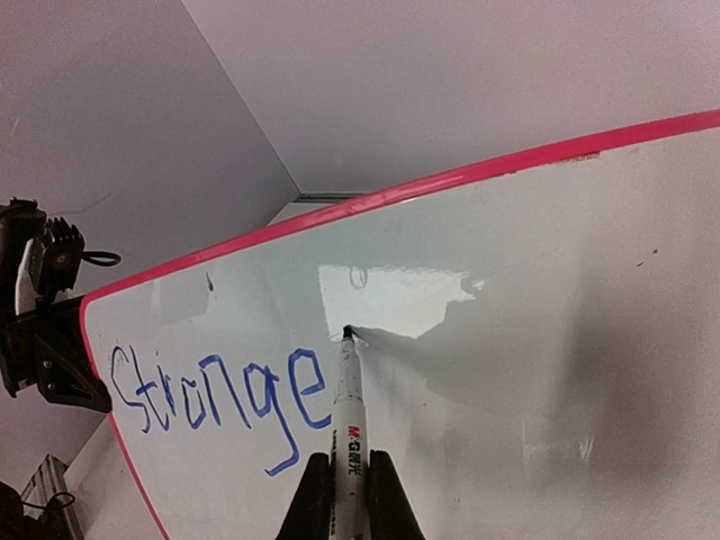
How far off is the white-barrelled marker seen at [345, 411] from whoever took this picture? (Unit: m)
0.103 m

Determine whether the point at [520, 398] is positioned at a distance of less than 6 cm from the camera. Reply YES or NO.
NO

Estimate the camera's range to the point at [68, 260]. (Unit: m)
0.224 m

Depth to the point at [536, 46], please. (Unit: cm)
34.5 cm

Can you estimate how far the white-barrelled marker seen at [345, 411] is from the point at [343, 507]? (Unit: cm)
3.3 cm

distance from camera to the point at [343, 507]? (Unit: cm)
7.1 cm

